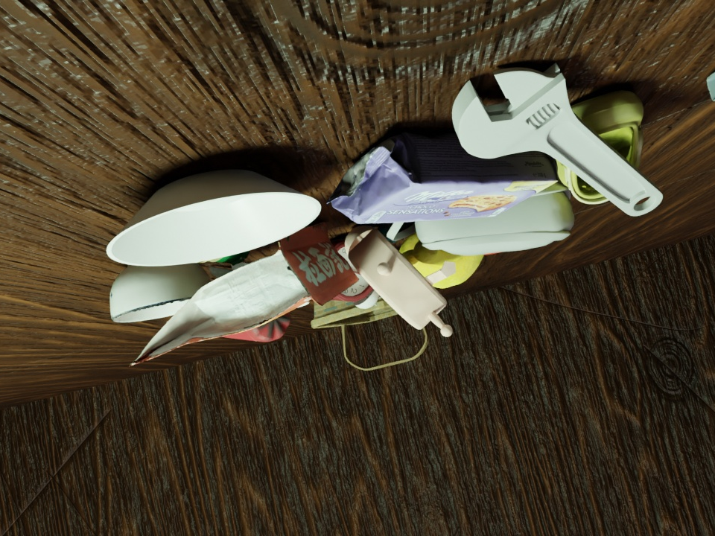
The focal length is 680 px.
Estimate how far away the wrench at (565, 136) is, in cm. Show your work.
Opposite edges: (451, 115), (663, 196)
Physical size across the line of sight ≈ 18.7 cm
Size in the image = √((663 - 451)² + (196 - 115)²) = 227 px
Distance from the camera = focal length × physical size / size in the image = 680 × 18.7 / 227 = 56.0 cm
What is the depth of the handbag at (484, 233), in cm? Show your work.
Opposite edges: (423, 247), (571, 208)
Physical size across the line of sight ≈ 18.4 cm
Size in the image = √((571 - 423)² + (247 - 208)²) = 153 px
Distance from the camera = focal length × physical size / size in the image = 680 × 18.4 / 153 = 81.8 cm
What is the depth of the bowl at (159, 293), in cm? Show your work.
Opposite edges: (111, 285), (208, 281)
Physical size across the line of sight ≈ 11.0 cm
Size in the image = √((208 - 111)² + (285 - 281)²) = 97 px
Distance from the camera = focal length × physical size / size in the image = 680 × 11.0 / 97 = 77.1 cm
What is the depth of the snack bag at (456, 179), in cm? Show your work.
Opposite edges: (332, 195), (557, 182)
Physical size across the line of sight ≈ 20.2 cm
Size in the image = √((557 - 332)² + (195 - 182)²) = 225 px
Distance from the camera = focal length × physical size / size in the image = 680 × 20.2 / 225 = 61.0 cm
